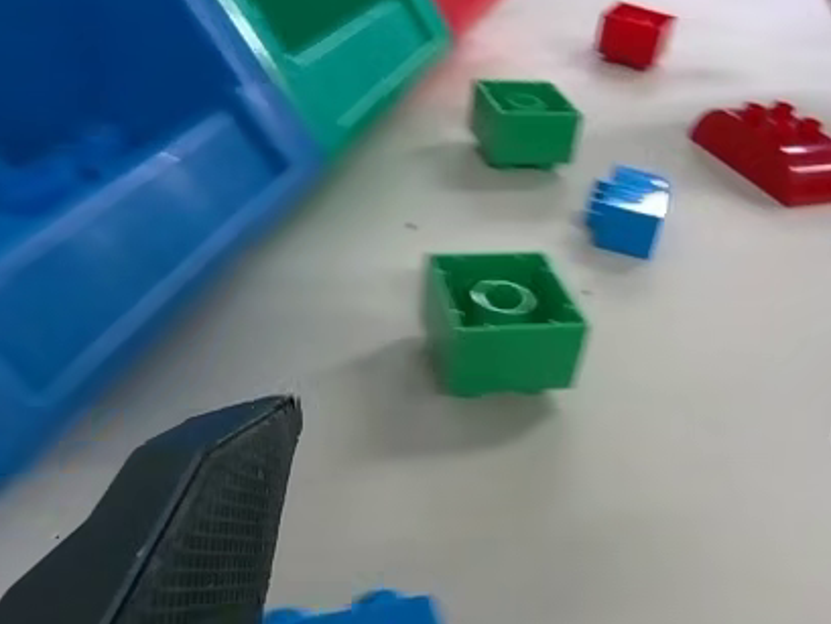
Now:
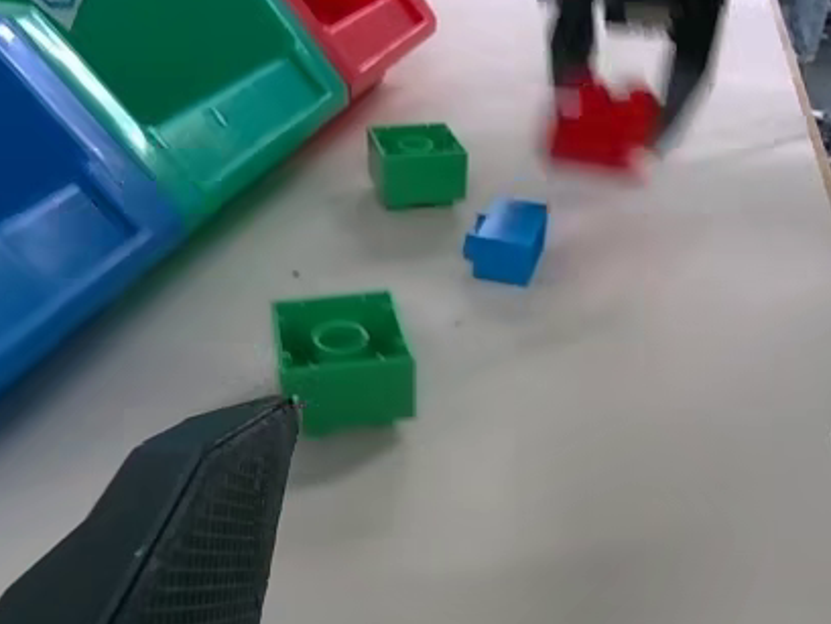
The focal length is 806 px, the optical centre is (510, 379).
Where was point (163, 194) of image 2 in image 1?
[307, 130]
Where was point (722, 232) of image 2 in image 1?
[824, 221]
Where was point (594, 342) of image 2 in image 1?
[724, 322]
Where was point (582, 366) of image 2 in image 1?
[717, 346]
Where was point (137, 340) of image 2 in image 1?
[263, 282]
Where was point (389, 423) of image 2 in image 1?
[540, 391]
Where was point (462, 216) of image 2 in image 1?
[571, 181]
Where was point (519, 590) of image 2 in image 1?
[706, 572]
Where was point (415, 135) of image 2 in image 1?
[524, 92]
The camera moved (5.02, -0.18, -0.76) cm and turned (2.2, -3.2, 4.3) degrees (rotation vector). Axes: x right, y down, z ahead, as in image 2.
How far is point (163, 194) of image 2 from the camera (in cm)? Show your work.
Same point in image 1: (307, 130)
Lens distortion: small
Without the rotation = (307, 130) rotated by (-2.2, 3.2, -4.3) degrees = (340, 180)
Shift in x = 340 - 163 = 177 px
Pixels from centre = 340 - 510 = -170 px
Depth = (focal length * move right - pixels from centre * move ahead) / shift = (806 * 5.02 - (-170) * (-0.76)) / 177 = (4046.12 - 129.2) / 177 = 3916.92 / 177 = 22.1 cm
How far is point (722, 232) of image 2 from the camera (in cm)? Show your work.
Same point in image 1: (824, 221)
Lens distortion: small
Without the rotation = (824, 221) rotated by (-2.2, 3.2, -4.3) degrees = (863, 225)
Shift in x = 863 - 722 = 141 px
Pixels from centre = 863 - 510 = 353 px
Depth = (focal length * move right - pixels from centre * move ahead) / shift = (806 * 5.02 - 353 * (-0.76)) / 141 = (4046.12 - (-268.28)) / 141 = 4314.4 / 141 = 30.6 cm
